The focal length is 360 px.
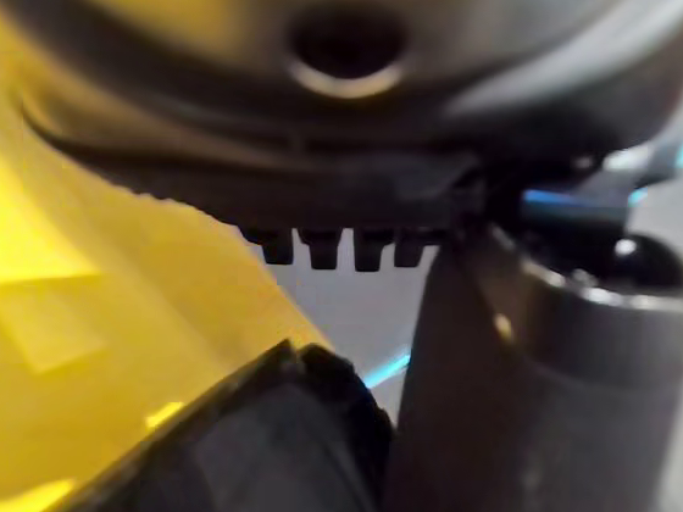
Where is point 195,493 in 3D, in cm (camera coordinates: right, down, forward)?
(-4.6, 7.5, 11.0)

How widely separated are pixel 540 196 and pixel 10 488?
0.532 feet

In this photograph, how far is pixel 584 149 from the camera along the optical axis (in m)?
0.052

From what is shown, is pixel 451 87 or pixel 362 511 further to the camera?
pixel 362 511

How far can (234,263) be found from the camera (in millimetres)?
322

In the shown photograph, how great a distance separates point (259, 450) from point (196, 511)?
35 mm

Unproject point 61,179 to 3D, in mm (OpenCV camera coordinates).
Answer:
(-159, -43, 215)

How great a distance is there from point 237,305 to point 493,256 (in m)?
0.252

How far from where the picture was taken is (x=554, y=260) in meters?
0.047

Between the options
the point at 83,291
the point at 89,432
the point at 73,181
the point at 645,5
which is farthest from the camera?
the point at 73,181

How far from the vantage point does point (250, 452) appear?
5.30 inches

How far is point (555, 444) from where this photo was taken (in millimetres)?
44

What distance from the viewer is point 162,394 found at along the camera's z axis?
0.169 m

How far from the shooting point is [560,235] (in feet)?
0.163

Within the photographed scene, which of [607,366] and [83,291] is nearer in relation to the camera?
[607,366]

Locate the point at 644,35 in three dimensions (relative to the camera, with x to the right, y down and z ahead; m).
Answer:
(0.035, -0.025, 0.042)

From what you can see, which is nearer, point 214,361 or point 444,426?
point 444,426

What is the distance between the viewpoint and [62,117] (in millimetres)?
57

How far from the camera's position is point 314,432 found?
0.159 metres

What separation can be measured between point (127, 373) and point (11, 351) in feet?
0.140

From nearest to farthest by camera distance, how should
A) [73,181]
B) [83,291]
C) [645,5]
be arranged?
[645,5]
[83,291]
[73,181]

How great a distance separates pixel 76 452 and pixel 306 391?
0.094 metres

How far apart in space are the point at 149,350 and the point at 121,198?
12.2 cm
